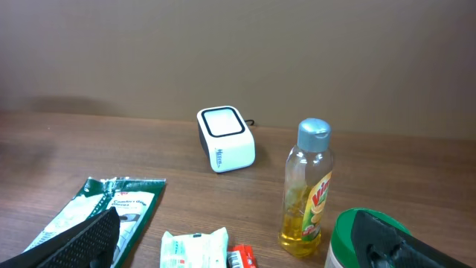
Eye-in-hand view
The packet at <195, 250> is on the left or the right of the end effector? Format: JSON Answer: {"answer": "left"}
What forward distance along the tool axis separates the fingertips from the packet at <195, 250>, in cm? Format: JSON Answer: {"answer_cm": 11.9}
